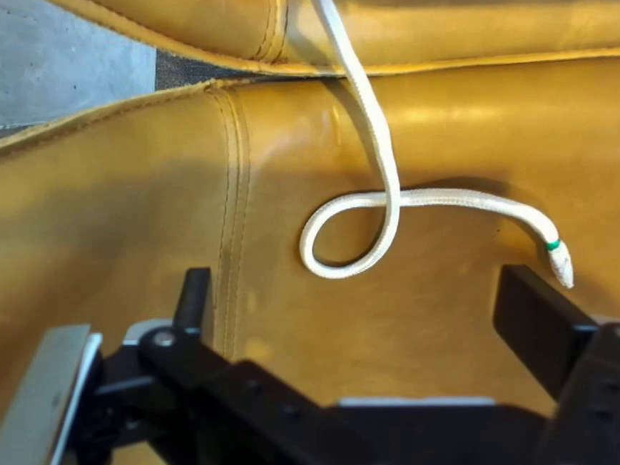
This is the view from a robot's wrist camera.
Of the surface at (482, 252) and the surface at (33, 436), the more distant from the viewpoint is the surface at (482, 252).
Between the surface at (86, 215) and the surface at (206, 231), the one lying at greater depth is the surface at (206, 231).
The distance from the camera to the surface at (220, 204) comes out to 9.5 inches.
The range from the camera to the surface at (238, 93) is 9.4 inches.
